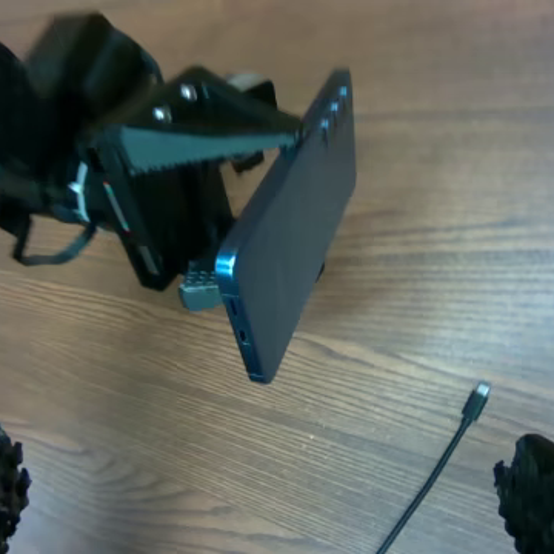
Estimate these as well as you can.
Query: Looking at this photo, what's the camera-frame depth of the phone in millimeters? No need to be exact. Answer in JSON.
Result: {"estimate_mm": 205}
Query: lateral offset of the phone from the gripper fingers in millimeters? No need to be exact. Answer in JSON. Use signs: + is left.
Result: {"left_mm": -3}
